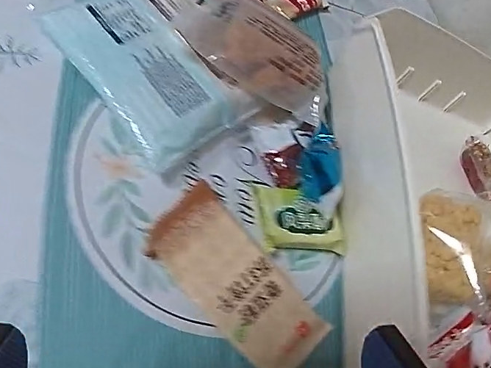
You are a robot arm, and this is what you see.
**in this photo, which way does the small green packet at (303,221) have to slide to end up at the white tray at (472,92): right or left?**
right

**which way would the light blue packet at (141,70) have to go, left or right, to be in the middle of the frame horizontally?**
right

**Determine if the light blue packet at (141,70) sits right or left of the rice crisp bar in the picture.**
left

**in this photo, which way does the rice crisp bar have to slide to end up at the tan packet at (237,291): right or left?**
left

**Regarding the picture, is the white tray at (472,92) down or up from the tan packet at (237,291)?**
up

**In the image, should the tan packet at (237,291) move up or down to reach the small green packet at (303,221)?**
up

